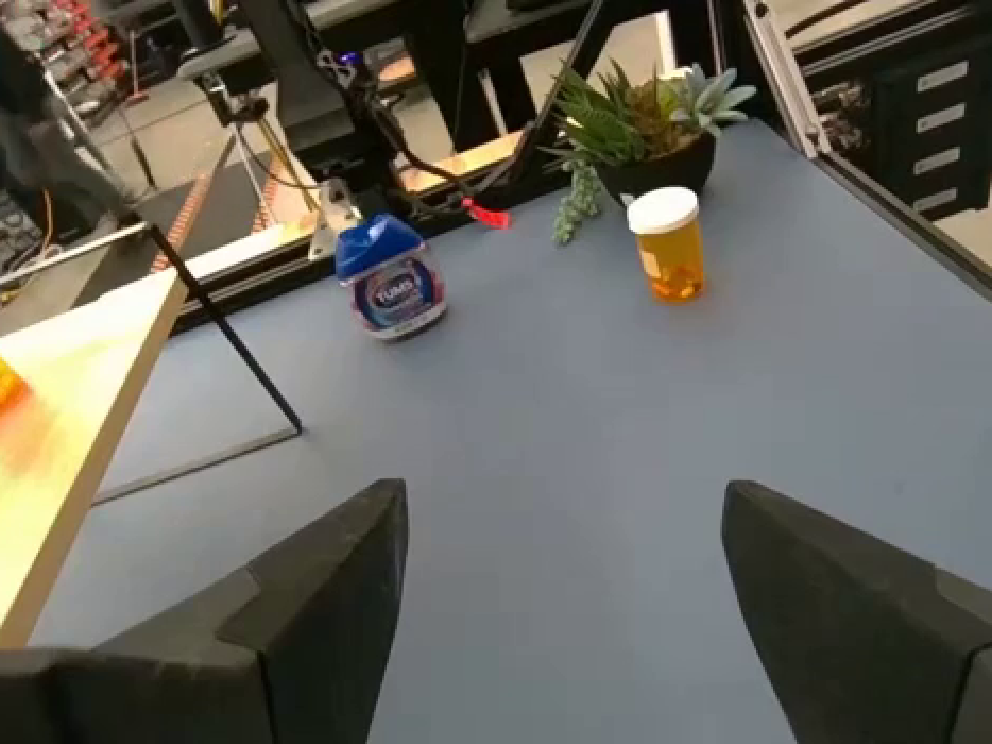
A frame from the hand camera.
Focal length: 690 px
How much more must the gripper move forward for its fingers to be level with the orange bottle seen at (x=668, y=241)? ~0.355 m
Which way is the orange bottle seen at (x=668, y=241), left or right of the gripper jaws? right
